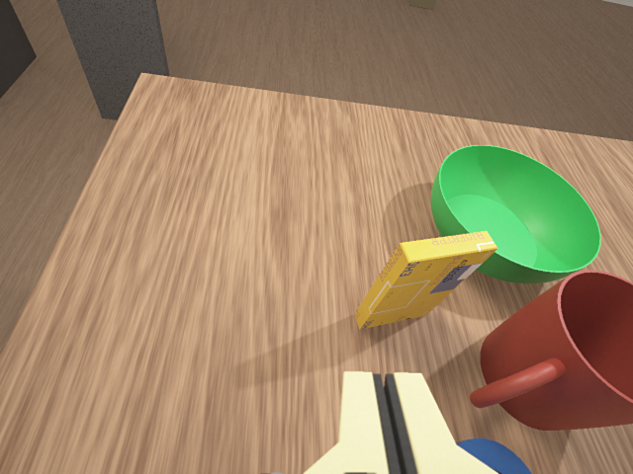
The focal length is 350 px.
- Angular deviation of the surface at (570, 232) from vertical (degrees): 20
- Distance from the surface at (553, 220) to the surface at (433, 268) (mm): 222
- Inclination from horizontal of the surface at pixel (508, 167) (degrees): 78
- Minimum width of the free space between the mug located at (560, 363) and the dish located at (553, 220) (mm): 20
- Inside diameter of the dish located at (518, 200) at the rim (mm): 143
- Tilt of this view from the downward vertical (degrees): 37
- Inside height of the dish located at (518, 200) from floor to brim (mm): 48
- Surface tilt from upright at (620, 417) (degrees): 1
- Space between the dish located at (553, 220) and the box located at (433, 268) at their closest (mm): 43
